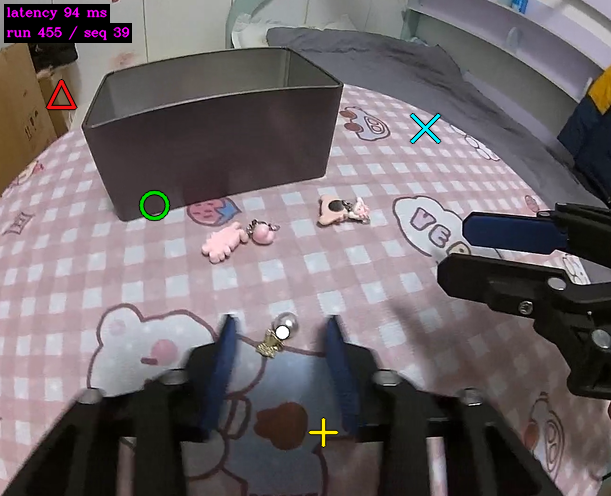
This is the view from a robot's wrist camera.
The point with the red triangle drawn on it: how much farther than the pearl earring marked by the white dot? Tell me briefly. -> Around 52.5 cm deeper.
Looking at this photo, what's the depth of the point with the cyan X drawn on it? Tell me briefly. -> Somewhere near 27.9 cm.
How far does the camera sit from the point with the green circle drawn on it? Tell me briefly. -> Depth: 15.2 cm.
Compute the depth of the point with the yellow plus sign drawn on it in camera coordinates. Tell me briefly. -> 10.1 cm, roughly.
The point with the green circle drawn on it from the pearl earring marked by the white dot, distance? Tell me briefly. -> Roughly 10.4 cm in a straight line.
